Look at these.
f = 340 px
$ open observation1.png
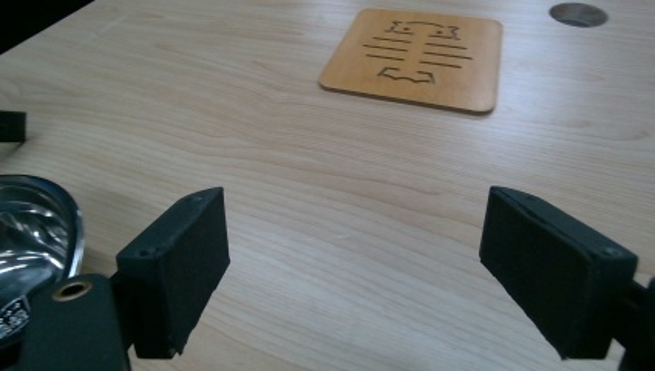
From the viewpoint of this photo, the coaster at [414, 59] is 29.1 cm away.
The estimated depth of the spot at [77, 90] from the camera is 30.9 cm.
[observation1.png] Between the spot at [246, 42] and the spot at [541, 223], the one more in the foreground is the spot at [541, 223].
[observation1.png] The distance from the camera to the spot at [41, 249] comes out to 18.5 cm.
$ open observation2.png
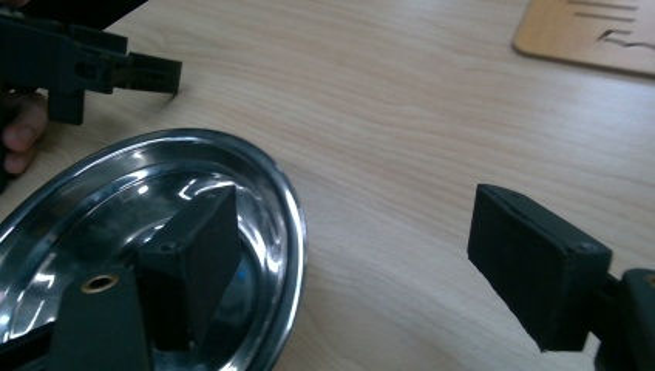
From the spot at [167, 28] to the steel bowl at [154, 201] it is 22.3 cm.
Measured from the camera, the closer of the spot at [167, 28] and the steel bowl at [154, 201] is the steel bowl at [154, 201].
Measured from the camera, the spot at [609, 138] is 17.5 cm away.
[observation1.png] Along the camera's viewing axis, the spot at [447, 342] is 15.5 cm out.
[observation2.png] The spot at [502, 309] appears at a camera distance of 13.6 cm.
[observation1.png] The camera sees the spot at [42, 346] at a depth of 4.9 cm.
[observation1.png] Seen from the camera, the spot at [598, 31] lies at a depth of 29.9 cm.
